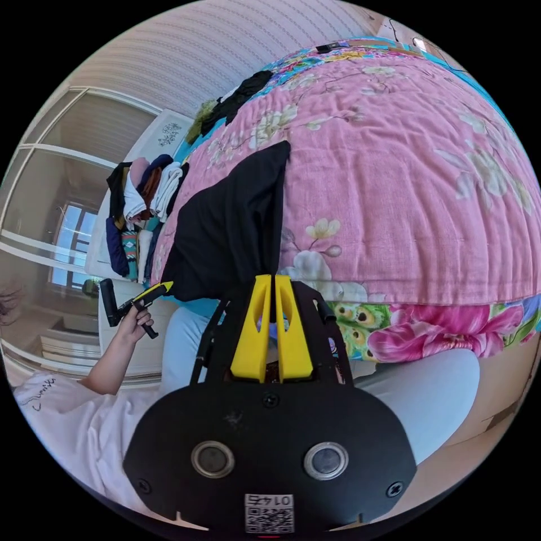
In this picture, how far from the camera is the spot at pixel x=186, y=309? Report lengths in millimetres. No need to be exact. 614 mm
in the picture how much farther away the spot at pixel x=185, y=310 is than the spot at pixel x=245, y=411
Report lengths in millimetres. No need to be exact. 570 mm
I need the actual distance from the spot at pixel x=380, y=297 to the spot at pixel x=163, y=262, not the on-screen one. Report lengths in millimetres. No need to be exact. 890 mm
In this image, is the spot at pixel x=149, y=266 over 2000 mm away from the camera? no
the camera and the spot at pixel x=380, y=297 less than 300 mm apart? yes
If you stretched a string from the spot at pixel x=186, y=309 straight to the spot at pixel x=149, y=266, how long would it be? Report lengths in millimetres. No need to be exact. 616 mm
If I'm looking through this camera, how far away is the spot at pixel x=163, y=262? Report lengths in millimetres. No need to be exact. 712 mm
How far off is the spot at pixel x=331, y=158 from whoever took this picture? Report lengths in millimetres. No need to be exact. 226 mm
